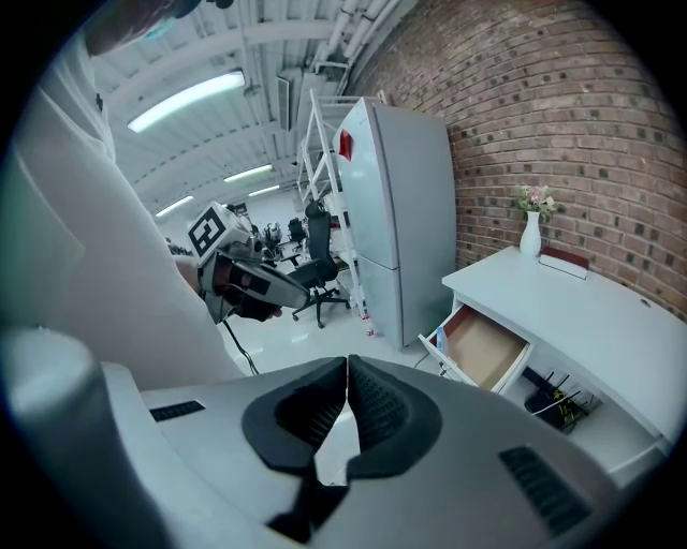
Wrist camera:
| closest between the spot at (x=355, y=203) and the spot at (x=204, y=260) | the spot at (x=204, y=260) |
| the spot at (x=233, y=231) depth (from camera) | 17.9cm |
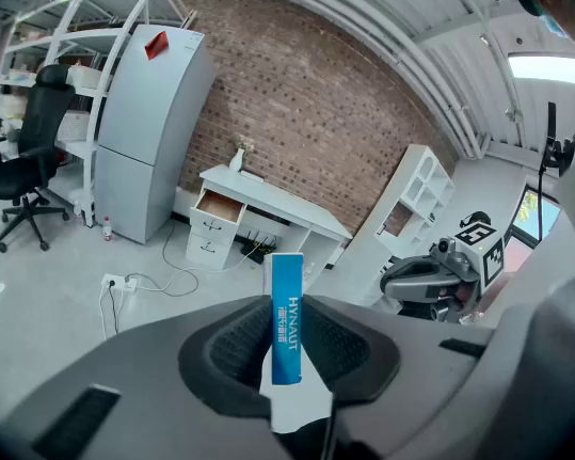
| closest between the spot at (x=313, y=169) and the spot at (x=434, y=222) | the spot at (x=313, y=169) |
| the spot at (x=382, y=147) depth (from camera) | 166.4cm |
